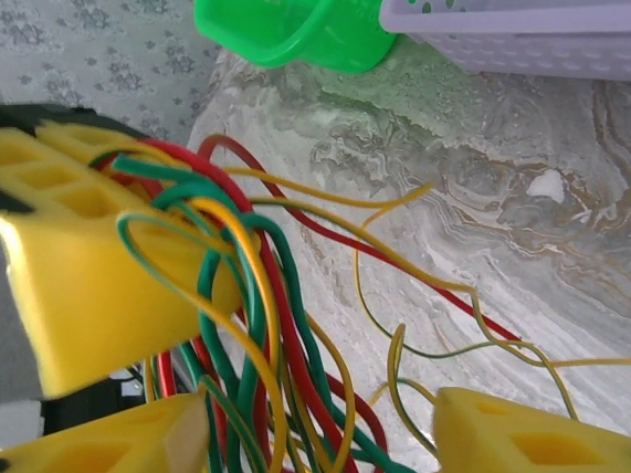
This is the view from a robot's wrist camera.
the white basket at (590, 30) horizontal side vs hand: right
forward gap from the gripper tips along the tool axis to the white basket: 0.119 m
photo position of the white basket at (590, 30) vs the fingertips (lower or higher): higher
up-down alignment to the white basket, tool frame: up: 0.077 m
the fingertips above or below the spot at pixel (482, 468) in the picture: above
